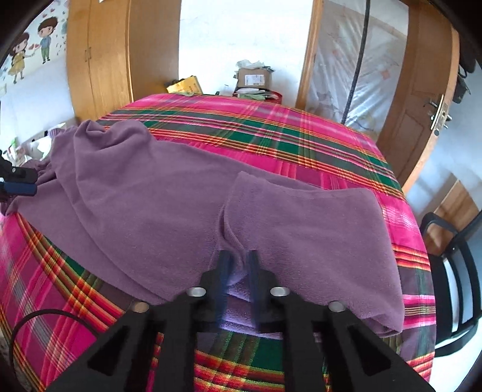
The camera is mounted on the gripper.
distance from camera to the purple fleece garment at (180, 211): 162 mm
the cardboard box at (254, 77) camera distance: 983 mm
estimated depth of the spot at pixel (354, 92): 1123 mm
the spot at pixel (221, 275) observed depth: 91 mm
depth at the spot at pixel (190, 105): 424 mm
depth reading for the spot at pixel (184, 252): 135 mm
